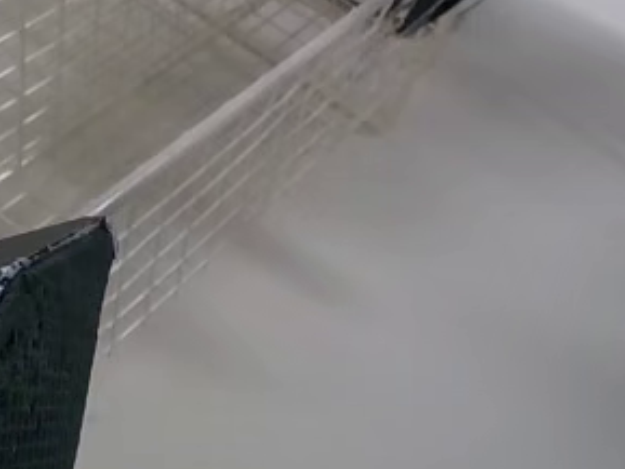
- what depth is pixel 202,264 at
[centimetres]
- about 28.8 centimetres
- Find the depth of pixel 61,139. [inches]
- about 12.0 inches
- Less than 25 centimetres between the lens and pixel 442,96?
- no
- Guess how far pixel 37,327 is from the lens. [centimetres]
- about 7.7 centimetres
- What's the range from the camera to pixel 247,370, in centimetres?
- about 27.1 centimetres
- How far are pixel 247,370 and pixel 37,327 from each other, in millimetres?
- about 196 millimetres
